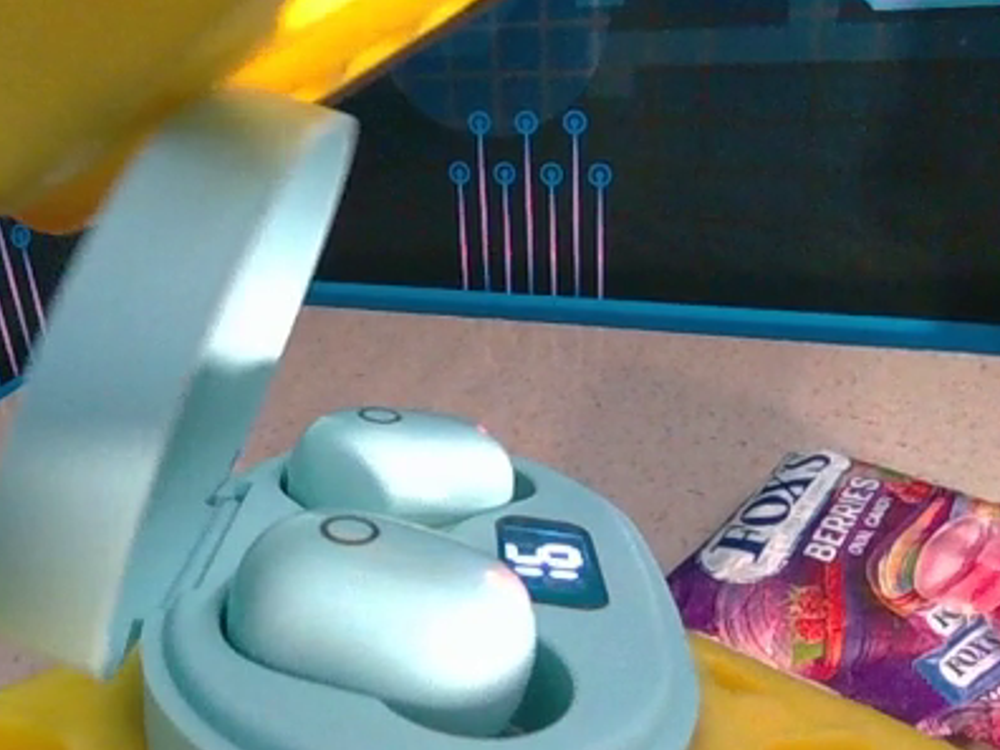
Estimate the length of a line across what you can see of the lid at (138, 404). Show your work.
True size ≈ 3.5 cm
Endpoints: (43, 656), (252, 106)
Size in pixels = √((252 − 43)² + (656 − 106)²) = 588 px
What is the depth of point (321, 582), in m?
0.063
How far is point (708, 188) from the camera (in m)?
0.698
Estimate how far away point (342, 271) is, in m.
0.846
